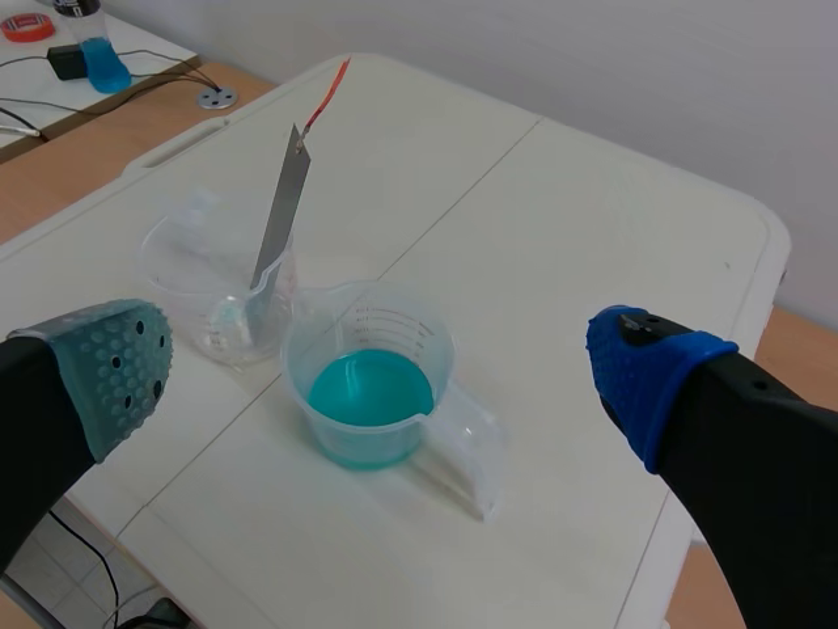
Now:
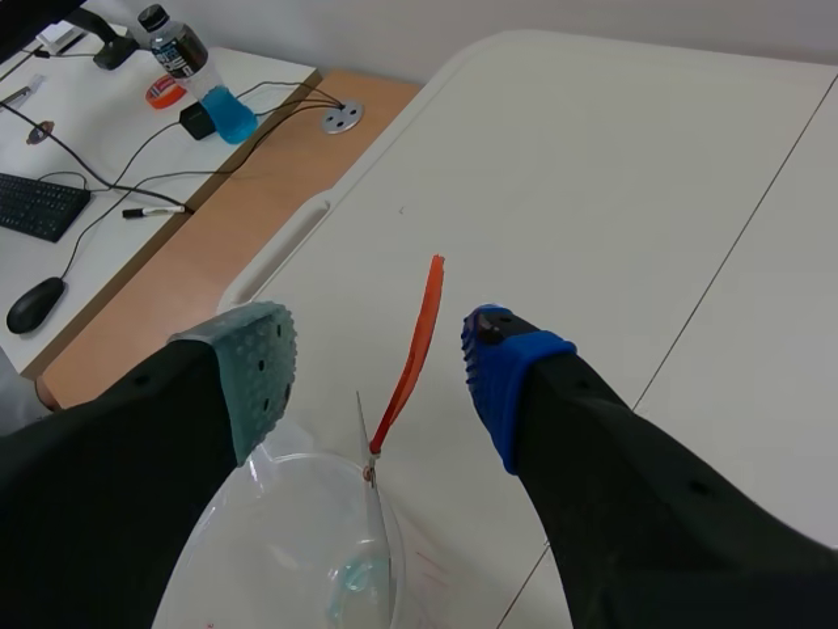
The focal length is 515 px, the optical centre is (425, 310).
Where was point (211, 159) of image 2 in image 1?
[75, 99]
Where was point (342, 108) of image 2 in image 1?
[218, 91]
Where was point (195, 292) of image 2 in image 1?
[44, 206]
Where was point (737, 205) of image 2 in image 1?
[483, 168]
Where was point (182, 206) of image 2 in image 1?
[37, 131]
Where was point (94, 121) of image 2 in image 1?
out of view
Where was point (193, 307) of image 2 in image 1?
[39, 217]
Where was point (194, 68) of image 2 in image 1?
[84, 12]
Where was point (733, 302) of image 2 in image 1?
[472, 210]
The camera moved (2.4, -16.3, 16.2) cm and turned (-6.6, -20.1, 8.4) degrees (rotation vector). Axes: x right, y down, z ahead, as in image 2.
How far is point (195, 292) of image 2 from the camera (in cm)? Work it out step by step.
Match in image 1: (44, 206)
Lens distortion: small
Without the rotation = (44, 206) rotated by (6.6, 20.1, -8.4) degrees = (255, 202)
Shift in y = 202 - 292 = -90 px
Pixels from centre = 202 - 310 = -108 px
Depth = (focal length * move down - pixels from centre * move ahead) / shift = (515 * (-16.3) - (-108) * 16.2) / (-90) = (-8394.5 - (-1749.6)) / (-90) = -6644.9 / (-90) = 73.8 cm
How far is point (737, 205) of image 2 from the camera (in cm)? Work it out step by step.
Match in image 1: (483, 168)
Lens distortion: small
Without the rotation = (483, 168) rotated by (6.6, 20.1, -8.4) degrees = (658, 60)
Shift in y = 60 - 205 = -145 px
Pixels from centre = 60 - 310 = -250 px
Depth = (focal length * move down - pixels from centre * move ahead) / shift = (515 * (-16.3) - (-250) * 16.2) / (-145) = (-8394.5 - (-4050)) / (-145) = -4344.5 / (-145) = 30.0 cm
